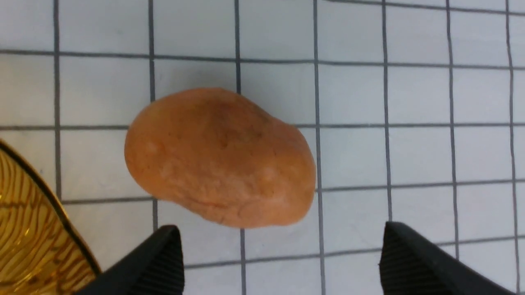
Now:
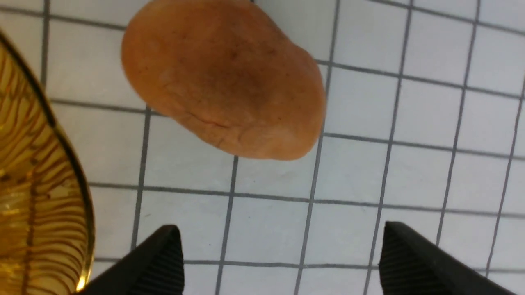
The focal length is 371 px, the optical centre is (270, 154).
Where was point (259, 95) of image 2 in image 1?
[251, 175]
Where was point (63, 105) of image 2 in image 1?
[77, 205]
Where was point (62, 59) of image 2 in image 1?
[73, 163]
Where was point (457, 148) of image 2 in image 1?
[457, 181]
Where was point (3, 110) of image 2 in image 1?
[26, 218]
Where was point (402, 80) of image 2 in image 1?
[389, 129]
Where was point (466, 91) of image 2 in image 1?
[455, 128]
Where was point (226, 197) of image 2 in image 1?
[238, 266]
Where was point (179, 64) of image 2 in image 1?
[175, 160]
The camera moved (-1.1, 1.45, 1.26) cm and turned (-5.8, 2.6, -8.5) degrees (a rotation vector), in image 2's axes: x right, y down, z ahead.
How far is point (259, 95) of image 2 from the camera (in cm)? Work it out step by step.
Same point in image 1: (251, 175)
Lens distortion: small
Corrected for the turn = (251, 175) rotated by (5.8, -2.6, 8.5) degrees = (234, 133)
Shift in y = 133 − 95 = 38 px
Pixels from centre = 133 − 154 = -21 px
Depth = (focal length × move down − pixels from centre × move ahead) ÷ shift = (371 × 1.45 − (-21) × 1.26) ÷ 38 = (537.95 − (-26.46)) ÷ 38 = 564.41 ÷ 38 = 14.9 cm
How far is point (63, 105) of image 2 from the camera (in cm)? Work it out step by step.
Same point in image 1: (77, 205)
Lens distortion: small
Corrected for the turn = (77, 205) rotated by (5.8, -2.6, 8.5) degrees = (53, 137)
Shift in y = 137 − 105 = 32 px
Pixels from centre = 137 − 154 = -17 px
Depth = (focal length × move down − pixels from centre × move ahead) ÷ shift = (371 × 1.45 − (-17) × 1.26) ÷ 32 = (537.95 − (-21.42)) ÷ 32 = 559.37 ÷ 32 = 17.5 cm
